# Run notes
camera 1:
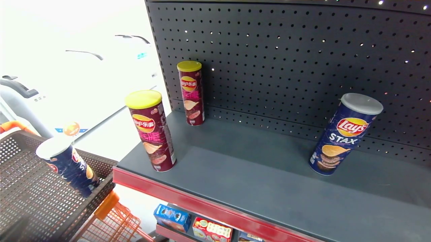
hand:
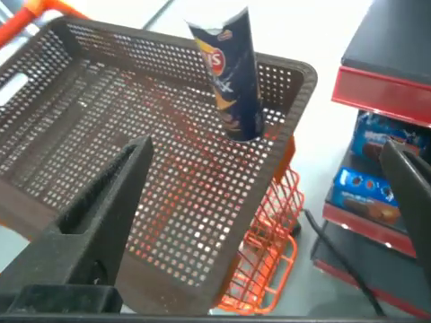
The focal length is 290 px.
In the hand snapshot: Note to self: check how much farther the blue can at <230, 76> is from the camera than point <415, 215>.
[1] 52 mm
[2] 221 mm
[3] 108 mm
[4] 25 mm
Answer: 2
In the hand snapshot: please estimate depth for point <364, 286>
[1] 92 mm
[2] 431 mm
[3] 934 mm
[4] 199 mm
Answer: 3
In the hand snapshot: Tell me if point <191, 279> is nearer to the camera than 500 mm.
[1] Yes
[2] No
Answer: 1
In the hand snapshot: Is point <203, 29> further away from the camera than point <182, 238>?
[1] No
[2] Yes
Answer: 1
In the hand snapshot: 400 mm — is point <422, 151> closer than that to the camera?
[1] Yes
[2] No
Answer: 2
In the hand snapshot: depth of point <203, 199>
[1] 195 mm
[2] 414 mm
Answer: 2
